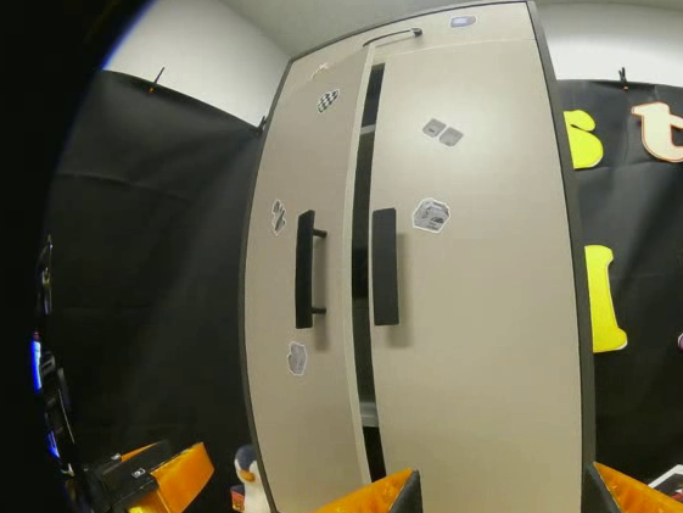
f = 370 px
the point at (460, 374) depth estimate = 299 mm
the point at (640, 423) distance from viewpoint = 539 mm
the point at (442, 240) observed depth = 338 mm
Distance (the point at (430, 447), the point at (507, 494)) = 92 mm
